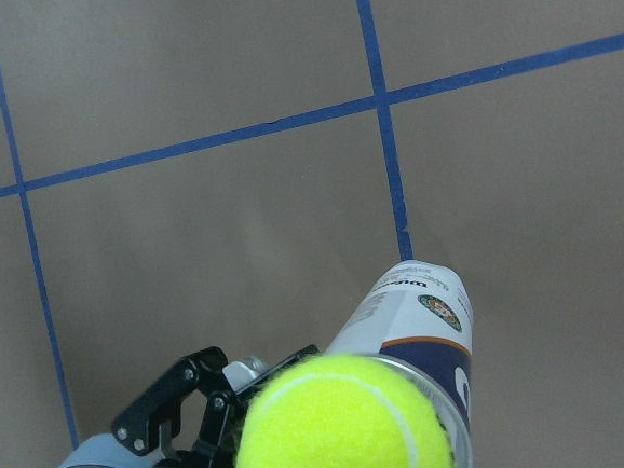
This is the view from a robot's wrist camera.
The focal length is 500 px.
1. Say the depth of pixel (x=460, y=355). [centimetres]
20.9 centimeters.
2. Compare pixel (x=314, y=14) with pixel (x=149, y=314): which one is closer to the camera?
Pixel (x=314, y=14).
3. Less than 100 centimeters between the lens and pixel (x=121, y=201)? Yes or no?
Yes.
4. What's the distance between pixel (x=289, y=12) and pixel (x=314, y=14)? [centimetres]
2.2 centimeters.
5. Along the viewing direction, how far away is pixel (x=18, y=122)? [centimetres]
52.2 centimeters.
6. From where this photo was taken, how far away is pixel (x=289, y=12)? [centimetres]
40.5 centimeters.
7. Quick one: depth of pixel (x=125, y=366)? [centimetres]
51.5 centimeters.
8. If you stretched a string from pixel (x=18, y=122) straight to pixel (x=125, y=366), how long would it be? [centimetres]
28.2 centimeters.
